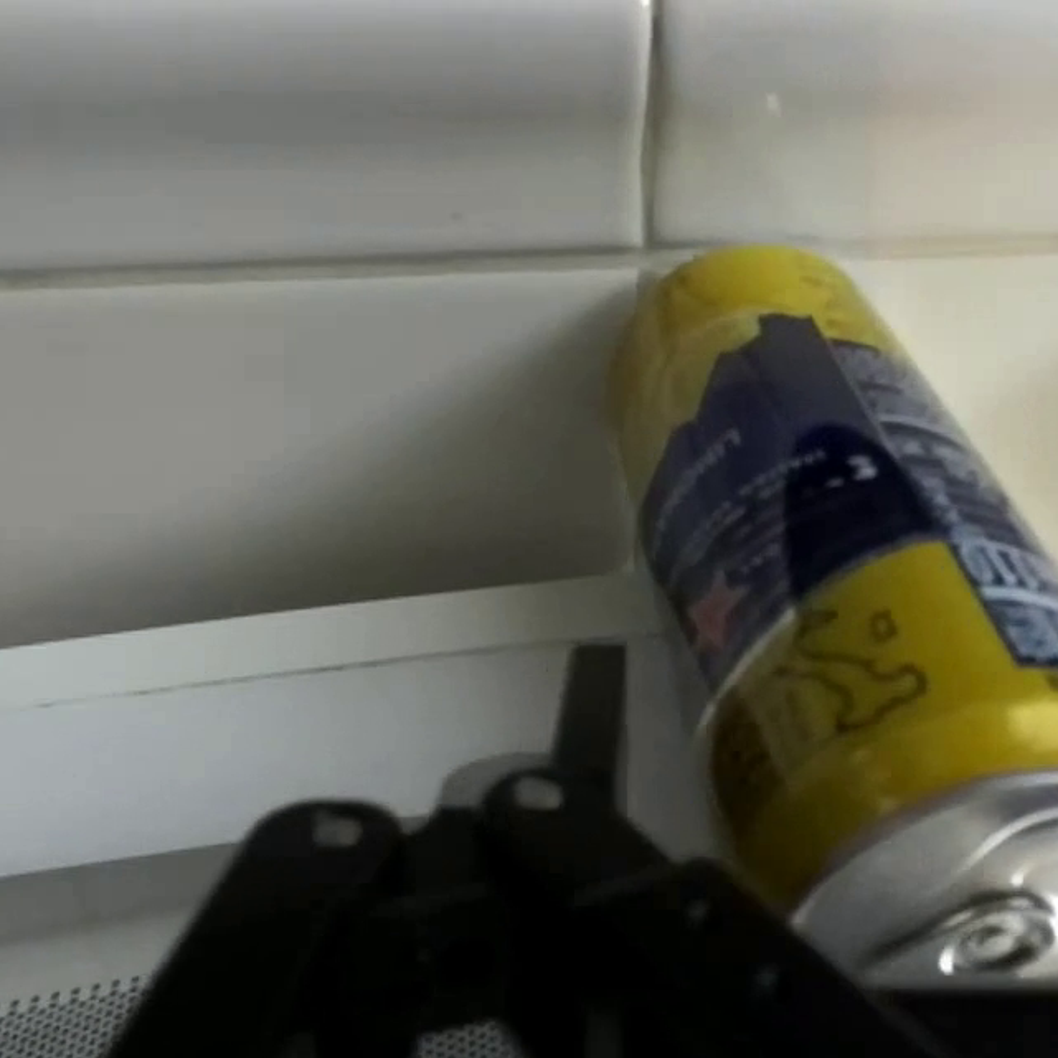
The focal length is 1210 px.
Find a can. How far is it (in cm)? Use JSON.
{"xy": [951, 766], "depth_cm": 12.1}
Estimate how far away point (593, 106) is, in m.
0.212
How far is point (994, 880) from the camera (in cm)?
12.6
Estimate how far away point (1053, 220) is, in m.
0.239
